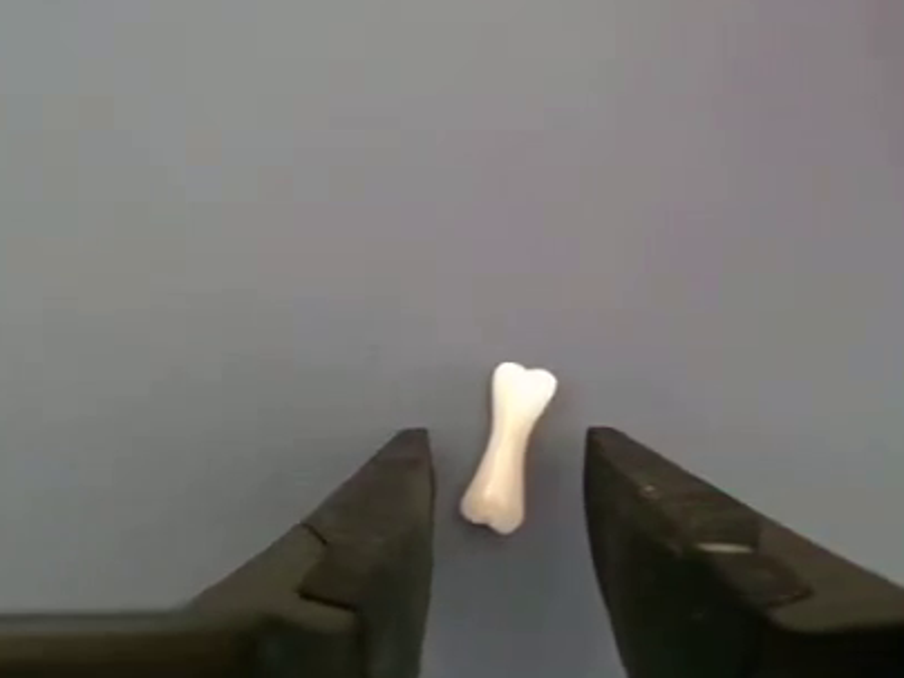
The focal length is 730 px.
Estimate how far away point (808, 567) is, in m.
0.065
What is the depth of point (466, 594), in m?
0.109
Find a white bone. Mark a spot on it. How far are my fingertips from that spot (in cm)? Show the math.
Where the fingertips would meet: at (505, 478), depth ≈ 10.9 cm
White bone: at (502, 444), depth ≈ 11.0 cm
Ahead = object depth - fingertip depth = 11.0 - 10.9 = 0.1 cm
Right of the fingertips ≈ 0.0 cm
Down from the fingertips ≈ -0.5 cm
Straight-line distance = √(ahead² + right² + down²) = √(0.1² + 0.0² + (-0.5)²) = 0.5 cm
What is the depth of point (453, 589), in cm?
10.9
